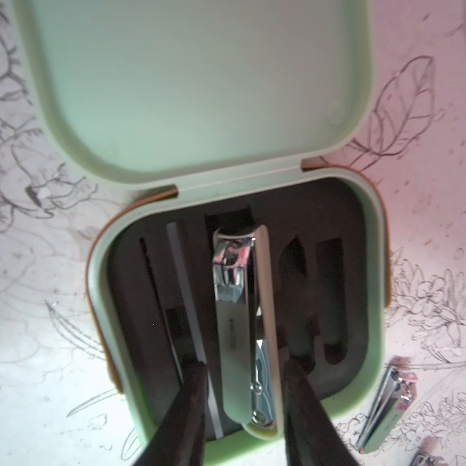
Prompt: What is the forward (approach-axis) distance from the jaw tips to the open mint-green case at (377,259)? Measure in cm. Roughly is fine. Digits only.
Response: 3

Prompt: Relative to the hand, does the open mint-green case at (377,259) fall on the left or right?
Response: right

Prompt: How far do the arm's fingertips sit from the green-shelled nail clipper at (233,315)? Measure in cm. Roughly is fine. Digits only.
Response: 2

